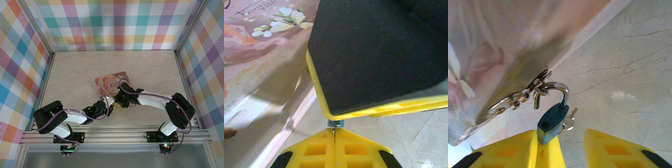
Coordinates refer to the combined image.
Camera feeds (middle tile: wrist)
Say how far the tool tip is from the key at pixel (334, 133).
about 1.1 cm
